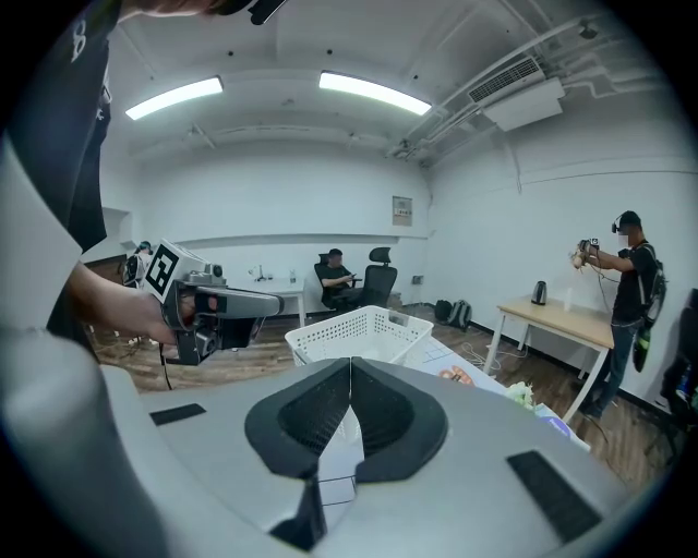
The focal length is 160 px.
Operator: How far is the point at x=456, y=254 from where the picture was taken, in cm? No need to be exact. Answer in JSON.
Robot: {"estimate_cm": 263}
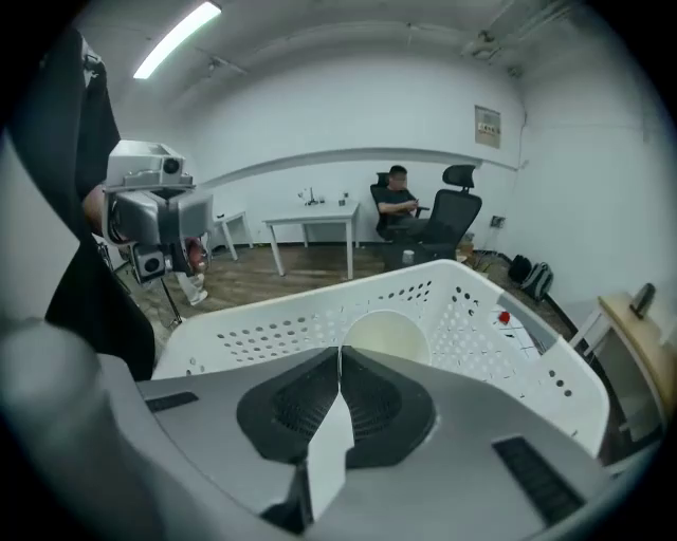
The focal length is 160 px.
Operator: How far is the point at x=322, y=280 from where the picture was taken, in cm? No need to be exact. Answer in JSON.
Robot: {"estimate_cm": 190}
